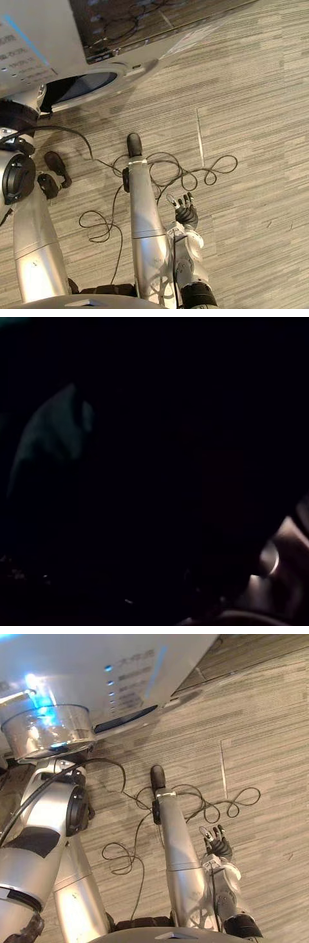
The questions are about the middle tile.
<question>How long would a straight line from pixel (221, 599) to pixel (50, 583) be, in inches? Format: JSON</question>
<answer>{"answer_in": 2.8}</answer>
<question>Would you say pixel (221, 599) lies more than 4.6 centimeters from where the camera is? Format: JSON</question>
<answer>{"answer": true}</answer>
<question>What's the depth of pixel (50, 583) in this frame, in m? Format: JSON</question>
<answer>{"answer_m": 0.079}</answer>
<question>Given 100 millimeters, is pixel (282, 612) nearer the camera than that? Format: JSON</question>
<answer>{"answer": false}</answer>
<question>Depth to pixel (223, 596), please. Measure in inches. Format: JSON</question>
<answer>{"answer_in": 3.3}</answer>
